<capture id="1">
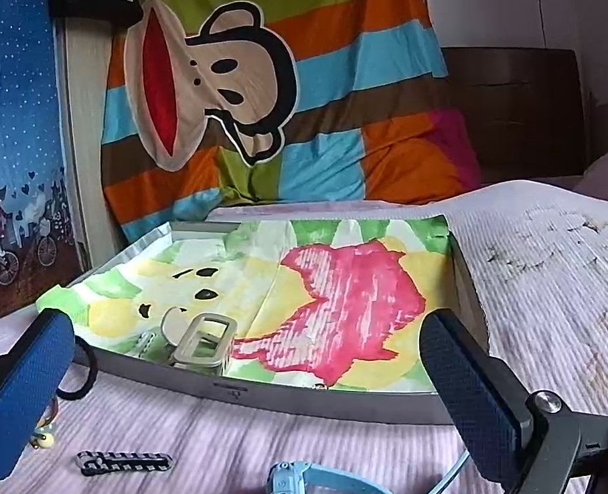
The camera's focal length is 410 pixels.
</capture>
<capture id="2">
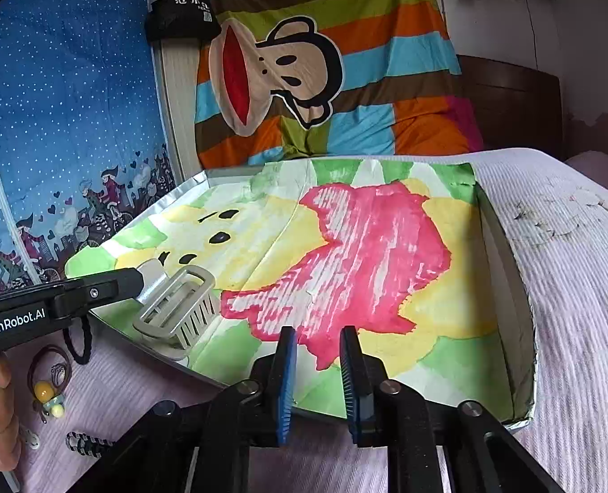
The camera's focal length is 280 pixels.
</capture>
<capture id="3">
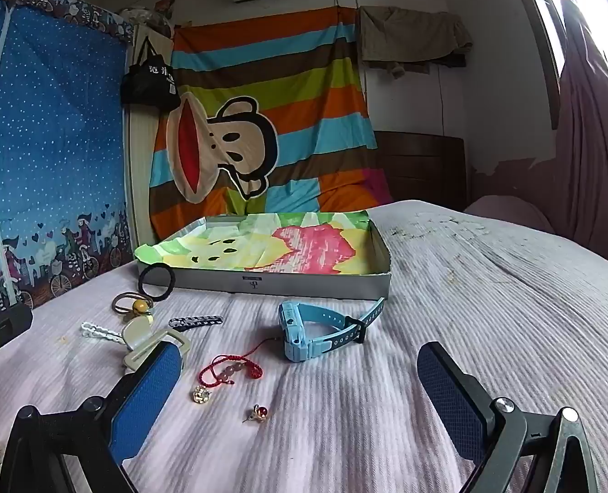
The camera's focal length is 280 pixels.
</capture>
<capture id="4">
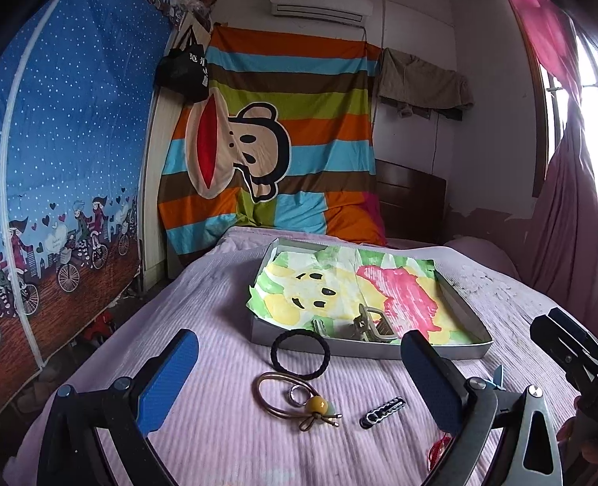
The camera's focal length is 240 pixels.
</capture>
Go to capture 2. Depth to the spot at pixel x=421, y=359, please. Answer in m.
0.135m.
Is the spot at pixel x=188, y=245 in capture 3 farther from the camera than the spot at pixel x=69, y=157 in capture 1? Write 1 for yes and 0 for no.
0
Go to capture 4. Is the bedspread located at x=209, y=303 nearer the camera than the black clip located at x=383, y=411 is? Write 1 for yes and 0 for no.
0
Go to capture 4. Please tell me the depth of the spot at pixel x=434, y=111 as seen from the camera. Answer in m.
1.542m.
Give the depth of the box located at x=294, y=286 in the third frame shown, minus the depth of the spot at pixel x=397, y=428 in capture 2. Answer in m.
0.267m.
